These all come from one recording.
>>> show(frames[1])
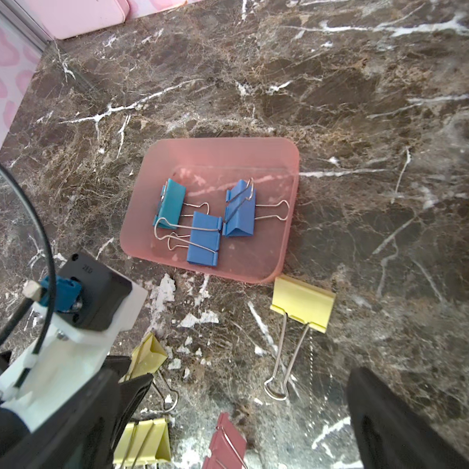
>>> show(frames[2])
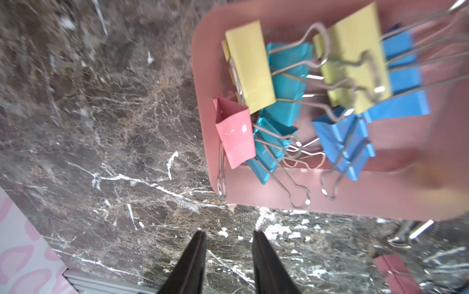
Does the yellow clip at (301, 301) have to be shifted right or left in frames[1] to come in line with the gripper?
Left
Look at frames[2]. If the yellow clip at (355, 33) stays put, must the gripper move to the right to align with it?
Yes
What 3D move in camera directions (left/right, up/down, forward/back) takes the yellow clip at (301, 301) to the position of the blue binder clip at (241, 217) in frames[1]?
Left: 5.0 centimeters / up: 7.1 centimeters / forward: 4.1 centimeters
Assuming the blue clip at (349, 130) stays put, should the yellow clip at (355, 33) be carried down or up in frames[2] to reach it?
Down
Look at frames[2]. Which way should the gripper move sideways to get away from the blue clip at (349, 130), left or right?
Left
